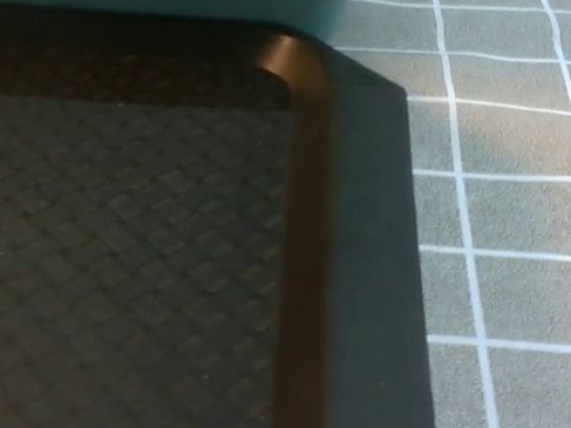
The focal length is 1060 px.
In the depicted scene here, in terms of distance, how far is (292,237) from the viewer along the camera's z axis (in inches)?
12.49

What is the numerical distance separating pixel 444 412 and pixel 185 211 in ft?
0.329

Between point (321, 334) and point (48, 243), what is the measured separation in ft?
0.311

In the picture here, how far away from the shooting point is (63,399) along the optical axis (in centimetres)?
27.5

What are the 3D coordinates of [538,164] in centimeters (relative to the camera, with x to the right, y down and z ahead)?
(9.1, -1.8, 37.9)

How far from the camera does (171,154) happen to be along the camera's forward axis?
35.0 centimetres

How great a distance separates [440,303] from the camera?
323 mm

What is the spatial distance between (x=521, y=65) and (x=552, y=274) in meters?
0.128

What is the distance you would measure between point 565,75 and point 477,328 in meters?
0.153

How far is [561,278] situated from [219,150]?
11.7 cm

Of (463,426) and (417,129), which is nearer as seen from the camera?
(463,426)

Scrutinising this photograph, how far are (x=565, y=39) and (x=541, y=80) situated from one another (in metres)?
0.037

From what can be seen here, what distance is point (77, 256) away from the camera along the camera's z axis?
0.314 m

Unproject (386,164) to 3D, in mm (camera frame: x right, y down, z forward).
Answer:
(31, -15, 322)

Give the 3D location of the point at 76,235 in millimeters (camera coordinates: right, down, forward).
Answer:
(-63, 6, 321)

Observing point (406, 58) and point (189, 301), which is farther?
point (406, 58)

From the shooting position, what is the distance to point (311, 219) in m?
0.317

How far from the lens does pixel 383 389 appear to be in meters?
0.255

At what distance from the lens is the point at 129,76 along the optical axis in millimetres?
378

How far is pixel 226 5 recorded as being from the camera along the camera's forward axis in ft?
1.330
